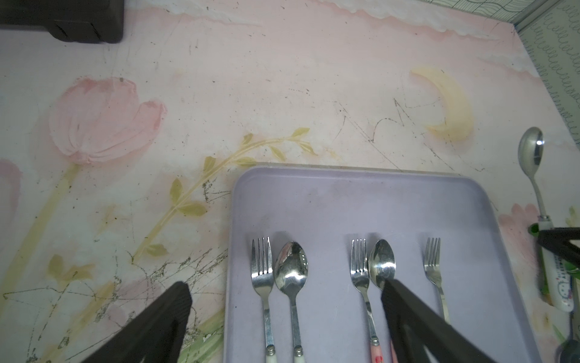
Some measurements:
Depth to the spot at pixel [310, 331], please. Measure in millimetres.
215 millimetres, roughly.
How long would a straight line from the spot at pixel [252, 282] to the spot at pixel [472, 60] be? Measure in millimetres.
Just about 604 millimetres.
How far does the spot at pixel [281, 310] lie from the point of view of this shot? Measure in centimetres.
The depth is 21.5 centimetres.
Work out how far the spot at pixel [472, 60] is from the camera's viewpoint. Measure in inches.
17.4 inches from the camera.
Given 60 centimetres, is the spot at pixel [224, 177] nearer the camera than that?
Yes.
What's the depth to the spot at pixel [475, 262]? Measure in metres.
Maybe 0.285 metres.
